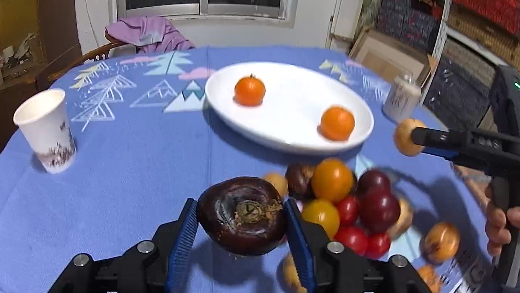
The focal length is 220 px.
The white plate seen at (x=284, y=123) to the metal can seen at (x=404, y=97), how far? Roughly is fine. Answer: 10 inches
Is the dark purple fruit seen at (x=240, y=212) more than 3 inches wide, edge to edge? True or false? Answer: false
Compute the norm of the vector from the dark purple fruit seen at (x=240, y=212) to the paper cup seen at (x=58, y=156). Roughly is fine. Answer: 9 inches
